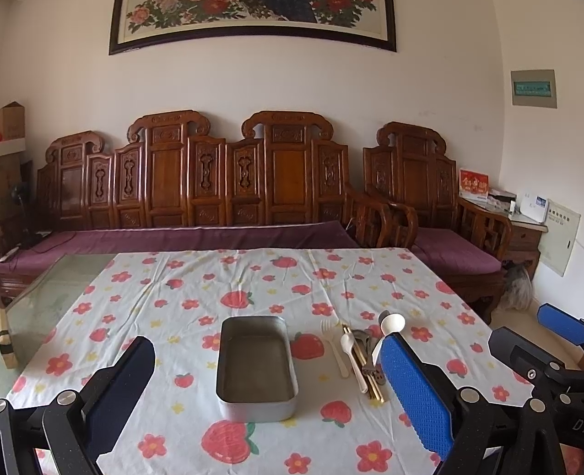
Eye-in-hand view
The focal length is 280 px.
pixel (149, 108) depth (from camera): 1.41 m
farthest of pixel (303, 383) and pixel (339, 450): pixel (303, 383)
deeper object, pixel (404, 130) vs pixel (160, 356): pixel (404, 130)
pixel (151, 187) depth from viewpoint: 1.48 m
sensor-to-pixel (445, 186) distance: 1.67 m
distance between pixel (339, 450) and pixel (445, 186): 1.78 m
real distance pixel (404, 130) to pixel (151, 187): 1.57 m
